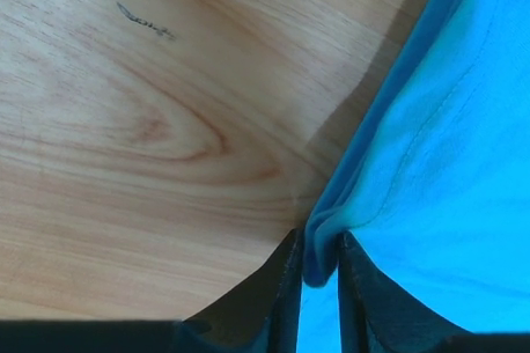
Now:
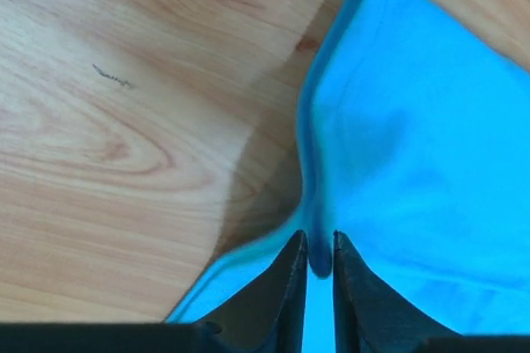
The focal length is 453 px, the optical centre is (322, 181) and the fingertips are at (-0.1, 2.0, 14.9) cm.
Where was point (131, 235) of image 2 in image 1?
[170, 241]
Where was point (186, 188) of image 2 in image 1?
[243, 180]
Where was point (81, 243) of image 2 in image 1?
[106, 251]
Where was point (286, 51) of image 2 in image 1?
out of view
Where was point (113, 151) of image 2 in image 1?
[147, 129]
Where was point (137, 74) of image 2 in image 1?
[179, 18]
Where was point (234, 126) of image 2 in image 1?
[310, 96]
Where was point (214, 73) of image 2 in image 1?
[287, 17]
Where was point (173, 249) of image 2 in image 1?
[223, 258]
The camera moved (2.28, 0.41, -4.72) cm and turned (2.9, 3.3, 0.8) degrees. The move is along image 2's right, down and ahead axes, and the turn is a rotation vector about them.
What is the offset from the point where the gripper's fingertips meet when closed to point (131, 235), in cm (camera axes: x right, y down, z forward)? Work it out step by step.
Same point in image 1: (170, 241)
Lens distortion: small
With the camera's turn undone = (170, 241) rotated by (-2.9, -3.3, -0.8) degrees = (140, 268)
Disparity in y = 268 - 235 = 33 px
Pixels from centre = 268 - 181 = 87 px
Depth = (focal length * move down - pixels from centre * move ahead) / disparity = (453 * 0.41 - 87 * (-4.72)) / 33 = (185.73 - (-410.64)) / 33 = 596.37 / 33 = 18.1 cm
Right of the camera = (x - centre x) * depth / focal length = (131 - 322) * 18.1 / 453 = -7.6 cm
Down from the camera = (y - centre y) * depth / focal length = (235 - 181) * 18.1 / 453 = 2.2 cm
Offset = (right, down, depth) - fingertips = (-7.6, 2.2, 18.1) - (-0.1, 2.0, 14.9) = (-7.5, 0.2, 3.2) cm
Is that point where the fingertips would close? no
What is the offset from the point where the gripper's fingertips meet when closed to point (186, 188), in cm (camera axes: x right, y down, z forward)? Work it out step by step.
Same point in image 1: (243, 180)
Lens distortion: small
With the camera's turn undone = (243, 180) rotated by (-2.9, -3.3, -0.8) degrees = (216, 204)
Disparity in x = 216 - 186 = 30 px
Pixels from centre = 216 - 322 = -106 px
Depth = (focal length * move right - pixels from centre * move ahead) / disparity = (453 * 2.28 - (-106) * (-4.72)) / 30 = (1032.84 - 500.32) / 30 = 532.52 / 30 = 17.8 cm
Right of the camera = (x - centre x) * depth / focal length = (186 - 322) * 17.8 / 453 = -5.3 cm
Down from the camera = (y - centre y) * depth / focal length = (188 - 181) * 17.8 / 453 = 0.3 cm
Offset = (right, down, depth) - fingertips = (-5.3, 0.3, 17.8) - (-0.1, 2.0, 14.9) = (-5.2, -1.7, 2.9) cm
Is that point where the fingertips would close? no
